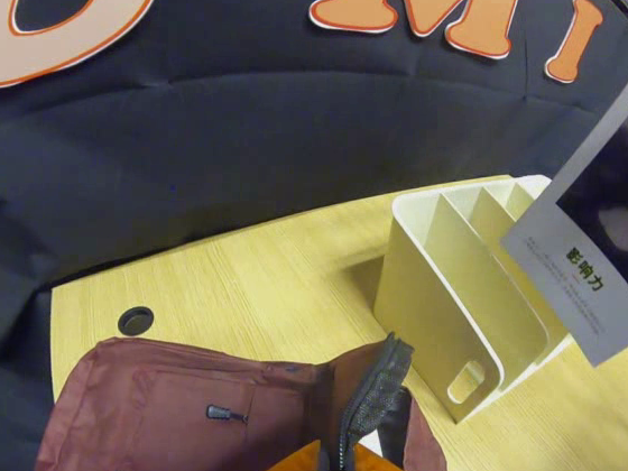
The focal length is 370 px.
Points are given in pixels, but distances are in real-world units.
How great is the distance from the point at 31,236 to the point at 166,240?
0.218m

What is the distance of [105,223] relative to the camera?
45.1 centimetres

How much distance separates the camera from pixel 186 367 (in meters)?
0.317

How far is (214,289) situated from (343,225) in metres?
0.273

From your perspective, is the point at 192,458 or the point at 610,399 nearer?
the point at 192,458

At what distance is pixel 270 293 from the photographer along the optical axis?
1.713ft

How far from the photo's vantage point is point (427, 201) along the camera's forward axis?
44.2 cm

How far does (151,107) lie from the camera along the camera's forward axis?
0.366 metres

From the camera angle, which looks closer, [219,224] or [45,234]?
[45,234]

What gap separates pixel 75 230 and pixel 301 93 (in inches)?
14.50

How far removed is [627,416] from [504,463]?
0.276 metres

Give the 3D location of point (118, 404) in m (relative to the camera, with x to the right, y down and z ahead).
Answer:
(-0.192, 0.171, 0.270)

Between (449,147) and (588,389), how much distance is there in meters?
0.571

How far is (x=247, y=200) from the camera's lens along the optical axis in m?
0.564

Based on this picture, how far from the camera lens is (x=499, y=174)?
2.832 ft

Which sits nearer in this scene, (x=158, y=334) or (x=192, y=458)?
(x=192, y=458)

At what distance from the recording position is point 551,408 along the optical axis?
0.365 meters

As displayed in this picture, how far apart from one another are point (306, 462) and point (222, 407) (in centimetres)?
22.5

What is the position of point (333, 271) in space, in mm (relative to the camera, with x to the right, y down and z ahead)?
(31, 65, 566)

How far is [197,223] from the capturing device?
55.0cm

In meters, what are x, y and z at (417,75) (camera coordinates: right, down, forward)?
(0.154, -0.292, 0.498)
